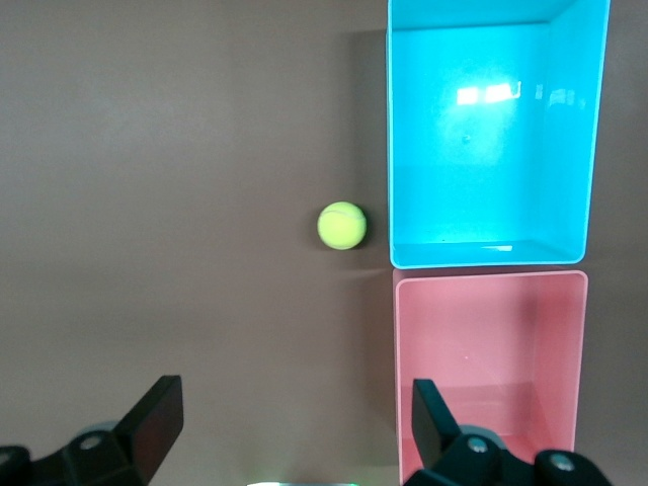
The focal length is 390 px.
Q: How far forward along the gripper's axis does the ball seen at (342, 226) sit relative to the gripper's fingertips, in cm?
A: Approx. 37.0 centimeters.
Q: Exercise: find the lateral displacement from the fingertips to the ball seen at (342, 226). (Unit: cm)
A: Maybe 3.6 centimeters right.
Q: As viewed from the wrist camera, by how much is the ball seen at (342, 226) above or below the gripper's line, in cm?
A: The ball seen at (342, 226) is 4.2 centimeters up.
